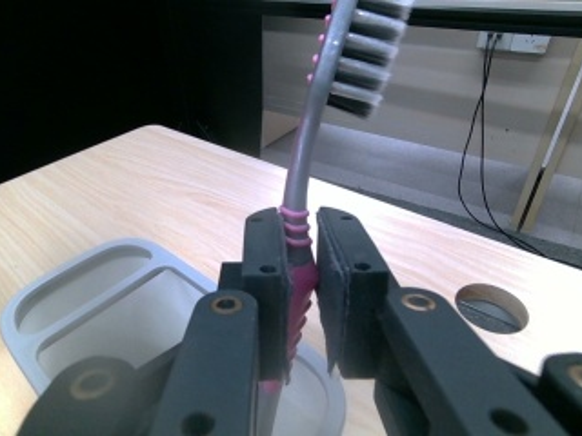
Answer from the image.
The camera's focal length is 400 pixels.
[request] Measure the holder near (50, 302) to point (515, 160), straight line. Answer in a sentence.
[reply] The direct distance between the holder near (50, 302) and point (515, 160) works out to 56.5 in.
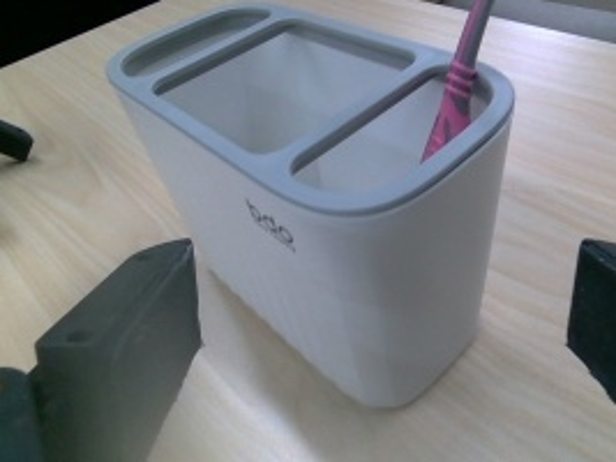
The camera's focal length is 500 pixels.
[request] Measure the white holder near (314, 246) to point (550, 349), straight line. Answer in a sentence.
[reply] The direct distance between the white holder near (314, 246) and point (550, 349) works out to 5.1 in.
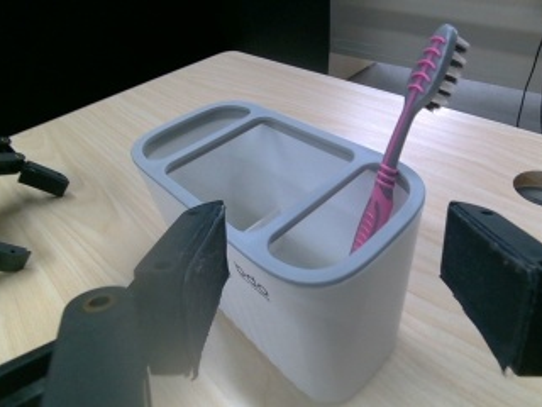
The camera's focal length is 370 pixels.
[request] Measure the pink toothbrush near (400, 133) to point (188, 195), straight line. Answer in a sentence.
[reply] The direct distance between the pink toothbrush near (400, 133) and point (188, 195) works out to 3.7 in.
